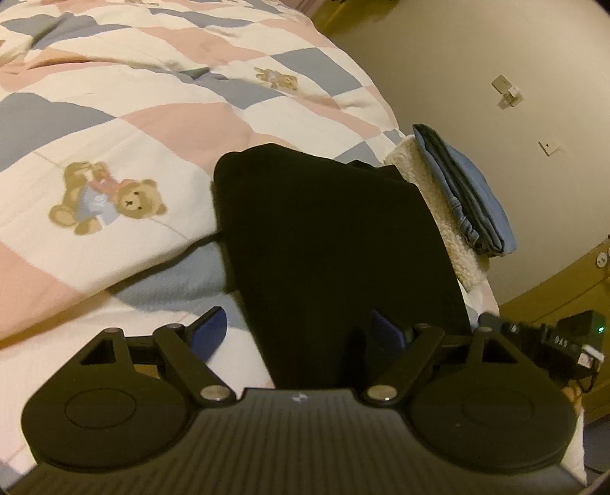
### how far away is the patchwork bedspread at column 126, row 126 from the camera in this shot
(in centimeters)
About 16.6 centimeters.

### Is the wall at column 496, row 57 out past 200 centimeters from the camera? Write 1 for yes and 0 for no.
0

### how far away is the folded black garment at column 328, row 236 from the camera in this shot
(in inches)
About 7.4 inches.

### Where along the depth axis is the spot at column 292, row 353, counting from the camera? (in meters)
About 0.147 meters.

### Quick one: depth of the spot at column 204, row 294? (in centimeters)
About 16.9 centimeters.

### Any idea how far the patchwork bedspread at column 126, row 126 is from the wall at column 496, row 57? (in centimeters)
About 165.2 centimeters.

